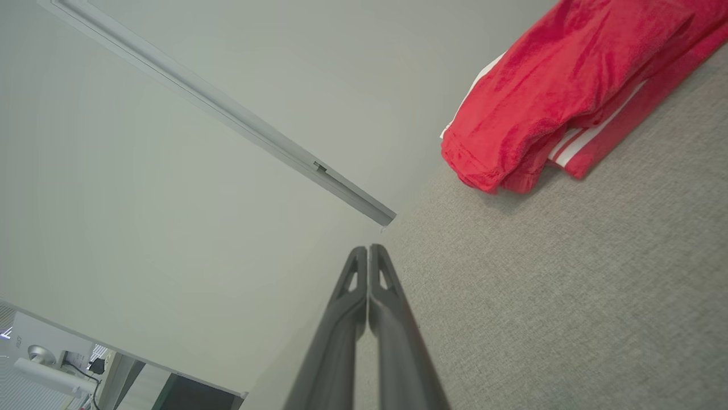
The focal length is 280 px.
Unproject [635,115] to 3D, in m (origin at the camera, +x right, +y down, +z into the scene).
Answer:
(0.185, -0.076, 0.182)

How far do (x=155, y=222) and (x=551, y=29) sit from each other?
3.117 ft

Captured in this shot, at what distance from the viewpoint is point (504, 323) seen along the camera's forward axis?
186 millimetres

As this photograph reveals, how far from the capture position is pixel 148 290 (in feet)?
2.96

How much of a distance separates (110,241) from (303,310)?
2.019ft

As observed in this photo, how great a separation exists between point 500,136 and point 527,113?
25mm

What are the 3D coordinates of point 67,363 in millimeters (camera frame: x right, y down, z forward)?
(-1338, 615, 1200)

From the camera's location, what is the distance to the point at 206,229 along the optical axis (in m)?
0.81

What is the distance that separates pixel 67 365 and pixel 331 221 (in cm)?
145.5

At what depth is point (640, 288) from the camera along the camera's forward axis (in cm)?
13.6

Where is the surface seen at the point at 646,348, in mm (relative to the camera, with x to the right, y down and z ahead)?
(131, 56, 123)

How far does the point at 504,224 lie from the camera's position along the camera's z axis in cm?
23.4

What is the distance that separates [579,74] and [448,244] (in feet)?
0.55

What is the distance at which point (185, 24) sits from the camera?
0.57 meters

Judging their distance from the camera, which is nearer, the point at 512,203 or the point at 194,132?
the point at 512,203

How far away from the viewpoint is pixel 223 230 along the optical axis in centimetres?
81.0

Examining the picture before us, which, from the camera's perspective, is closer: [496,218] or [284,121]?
[496,218]

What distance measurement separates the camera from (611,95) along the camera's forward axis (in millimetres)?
167

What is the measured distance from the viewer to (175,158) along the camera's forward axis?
709 mm

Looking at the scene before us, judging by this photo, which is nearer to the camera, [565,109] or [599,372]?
[599,372]

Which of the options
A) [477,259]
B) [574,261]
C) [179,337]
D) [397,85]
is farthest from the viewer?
[179,337]

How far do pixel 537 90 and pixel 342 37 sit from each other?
519mm

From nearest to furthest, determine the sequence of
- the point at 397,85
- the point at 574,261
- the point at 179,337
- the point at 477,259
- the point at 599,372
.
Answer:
the point at 599,372, the point at 574,261, the point at 477,259, the point at 397,85, the point at 179,337
